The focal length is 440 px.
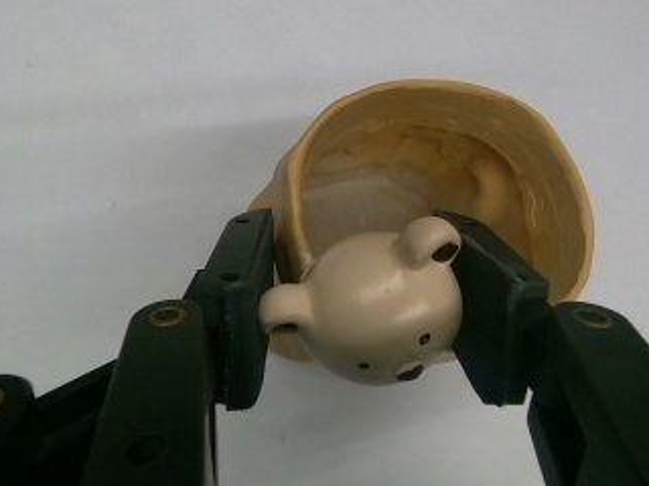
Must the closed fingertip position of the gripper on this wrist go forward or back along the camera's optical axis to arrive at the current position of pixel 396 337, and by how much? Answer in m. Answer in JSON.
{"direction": "back", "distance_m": 0.028}

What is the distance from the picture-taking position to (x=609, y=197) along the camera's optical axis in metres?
0.206

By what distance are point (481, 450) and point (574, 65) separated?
0.191 m

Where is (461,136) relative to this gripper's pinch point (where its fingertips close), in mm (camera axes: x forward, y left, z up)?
(9, -28, 31)

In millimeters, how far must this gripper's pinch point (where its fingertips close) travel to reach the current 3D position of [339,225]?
53

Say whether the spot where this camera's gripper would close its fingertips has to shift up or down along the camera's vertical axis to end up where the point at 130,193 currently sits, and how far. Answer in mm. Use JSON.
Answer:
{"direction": "up", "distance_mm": 21}

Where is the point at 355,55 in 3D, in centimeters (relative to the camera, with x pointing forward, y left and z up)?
(20.0, -1.4, 8.5)

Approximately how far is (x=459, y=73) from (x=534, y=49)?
47 millimetres

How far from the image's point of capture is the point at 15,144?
0.162m

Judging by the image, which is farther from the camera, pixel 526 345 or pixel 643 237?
pixel 643 237

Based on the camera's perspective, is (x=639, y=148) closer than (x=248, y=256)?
No

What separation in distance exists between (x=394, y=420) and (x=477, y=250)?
98mm

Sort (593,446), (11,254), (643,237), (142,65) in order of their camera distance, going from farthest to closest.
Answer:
(643,237) → (142,65) → (11,254) → (593,446)

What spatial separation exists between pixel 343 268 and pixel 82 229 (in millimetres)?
119

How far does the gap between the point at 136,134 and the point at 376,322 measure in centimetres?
13.5

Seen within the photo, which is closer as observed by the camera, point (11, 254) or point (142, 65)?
point (11, 254)

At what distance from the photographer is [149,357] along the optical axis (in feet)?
0.207

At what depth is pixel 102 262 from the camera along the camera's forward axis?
158 mm

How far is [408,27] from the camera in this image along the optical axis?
0.687 feet

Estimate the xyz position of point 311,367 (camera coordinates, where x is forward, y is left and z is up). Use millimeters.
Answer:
(163, 5, -46)

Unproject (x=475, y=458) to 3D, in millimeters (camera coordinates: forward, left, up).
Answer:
(165, -57, -81)

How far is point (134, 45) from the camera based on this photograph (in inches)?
7.13

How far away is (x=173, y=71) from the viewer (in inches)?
7.14

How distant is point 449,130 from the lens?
0.120m

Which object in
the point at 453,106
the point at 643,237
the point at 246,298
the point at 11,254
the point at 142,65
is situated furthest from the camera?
the point at 643,237

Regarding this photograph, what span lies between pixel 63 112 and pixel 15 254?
5.7 cm

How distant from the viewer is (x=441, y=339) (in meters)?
0.089
